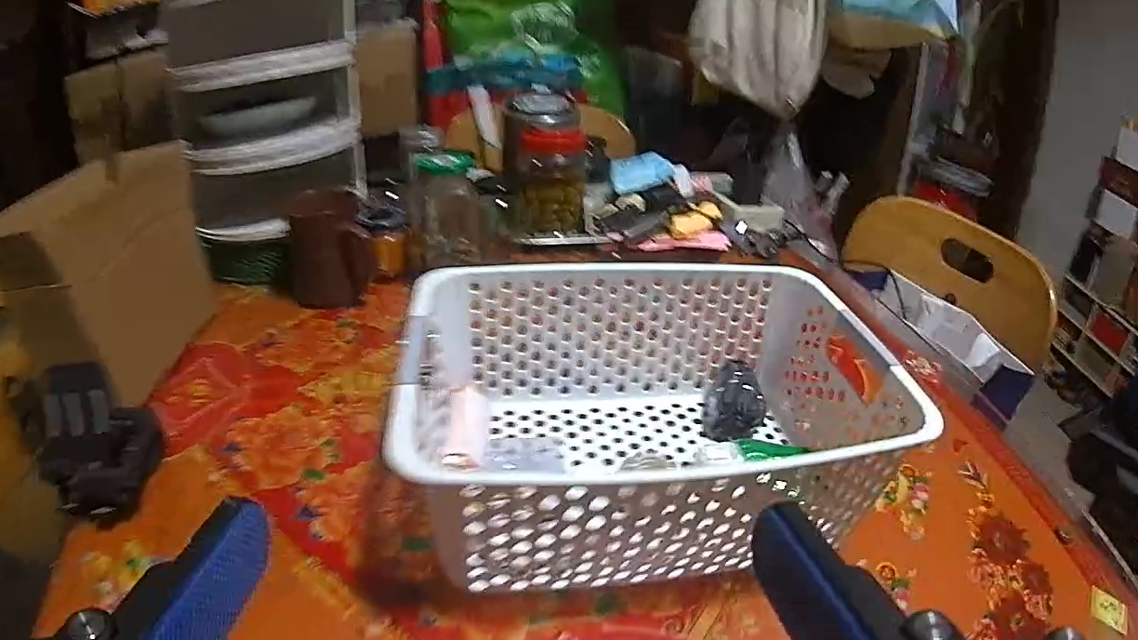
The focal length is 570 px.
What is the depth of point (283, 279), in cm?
65.7
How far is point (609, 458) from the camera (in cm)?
40.2
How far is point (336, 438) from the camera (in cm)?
43.6
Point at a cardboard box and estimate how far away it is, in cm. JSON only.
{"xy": [99, 269], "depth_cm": 38.3}
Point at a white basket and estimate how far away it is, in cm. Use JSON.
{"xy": [589, 357], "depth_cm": 44.7}
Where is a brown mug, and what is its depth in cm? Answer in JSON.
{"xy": [331, 260], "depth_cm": 58.1}
